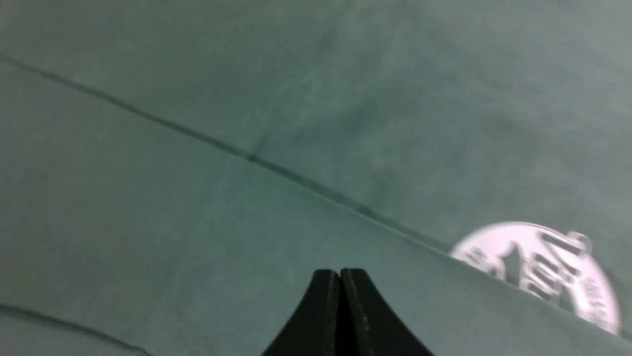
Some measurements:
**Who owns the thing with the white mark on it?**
I can't tell from the photo who owns it.

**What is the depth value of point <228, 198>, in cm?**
Roughly 22.3 cm

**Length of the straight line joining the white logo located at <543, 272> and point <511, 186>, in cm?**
Roughly 4.4 cm

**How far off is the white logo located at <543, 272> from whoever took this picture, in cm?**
Roughly 21.7 cm

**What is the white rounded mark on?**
a dull green surface

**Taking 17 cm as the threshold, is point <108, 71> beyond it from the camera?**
Yes

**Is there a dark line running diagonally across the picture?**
yes, there is

